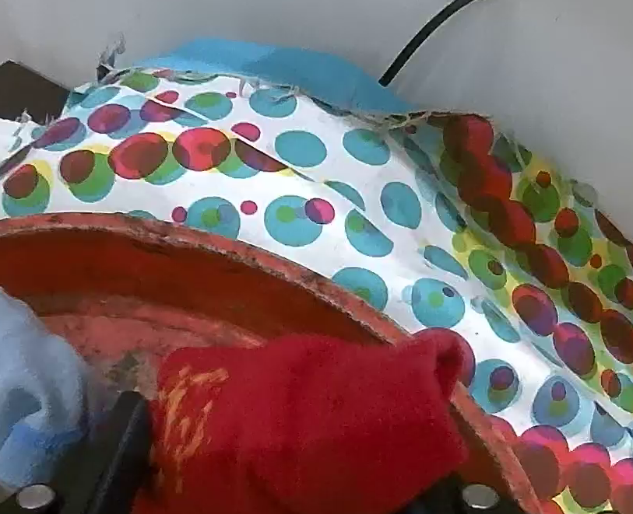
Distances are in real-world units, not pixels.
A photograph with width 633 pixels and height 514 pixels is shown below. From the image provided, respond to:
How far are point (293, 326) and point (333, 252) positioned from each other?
0.126 ft

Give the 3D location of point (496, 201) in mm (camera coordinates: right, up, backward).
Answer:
(104, 32, -263)

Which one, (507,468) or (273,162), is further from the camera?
(273,162)

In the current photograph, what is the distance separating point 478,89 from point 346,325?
178 mm

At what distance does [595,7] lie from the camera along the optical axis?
0.191 m

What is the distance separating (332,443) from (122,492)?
0.040 metres

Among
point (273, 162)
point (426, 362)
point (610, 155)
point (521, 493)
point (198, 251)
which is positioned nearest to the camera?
point (426, 362)

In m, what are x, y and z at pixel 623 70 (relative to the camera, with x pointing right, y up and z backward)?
(0.166, 0.100, -0.203)

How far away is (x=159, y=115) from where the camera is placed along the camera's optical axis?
0.735ft

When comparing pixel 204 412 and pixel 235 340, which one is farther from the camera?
pixel 235 340

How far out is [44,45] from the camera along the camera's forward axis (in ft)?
1.497

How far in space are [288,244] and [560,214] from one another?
173 mm

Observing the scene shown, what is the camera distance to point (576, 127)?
0.240 metres

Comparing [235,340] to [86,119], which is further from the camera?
[86,119]

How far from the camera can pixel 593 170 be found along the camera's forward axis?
0.249 meters

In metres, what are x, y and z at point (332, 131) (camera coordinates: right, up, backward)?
(0.009, 0.062, -0.233)

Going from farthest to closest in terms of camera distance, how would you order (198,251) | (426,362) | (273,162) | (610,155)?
1. (610,155)
2. (273,162)
3. (198,251)
4. (426,362)

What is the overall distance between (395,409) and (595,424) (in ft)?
0.564

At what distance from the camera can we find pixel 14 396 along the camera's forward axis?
10.2 cm

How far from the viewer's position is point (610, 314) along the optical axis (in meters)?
0.242

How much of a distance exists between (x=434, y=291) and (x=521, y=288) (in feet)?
0.229

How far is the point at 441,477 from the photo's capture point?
8.3 cm

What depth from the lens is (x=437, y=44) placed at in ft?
0.838
